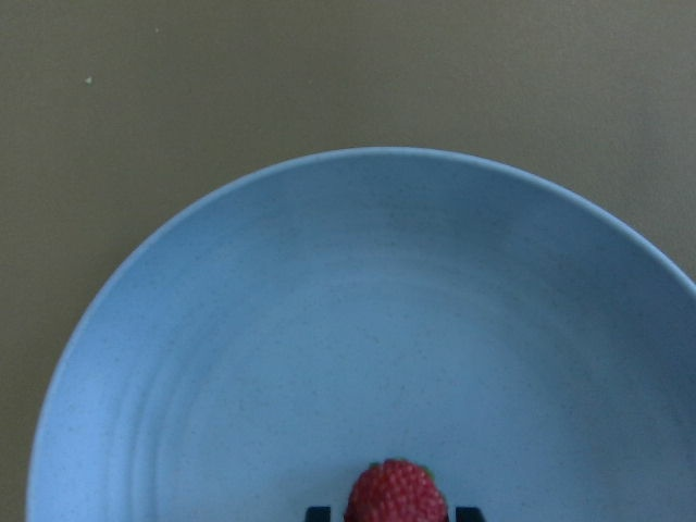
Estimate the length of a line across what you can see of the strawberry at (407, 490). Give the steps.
Physical size ≈ 2.5 cm
Edge pixels: (351, 490), (438, 490)
Size in pixels = 438 − 351 = 87 px
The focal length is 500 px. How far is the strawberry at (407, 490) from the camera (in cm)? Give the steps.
Distance = focal length × physical size / size in pixels = 500 × 2.5 / 87 = 14.4 cm
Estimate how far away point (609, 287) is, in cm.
14.8
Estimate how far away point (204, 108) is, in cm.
19.6
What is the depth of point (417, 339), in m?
0.170
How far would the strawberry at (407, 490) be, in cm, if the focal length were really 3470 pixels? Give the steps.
Distance = focal length × physical size / size in pixels = 3470 × 2.5 / 87 = 99.7 cm
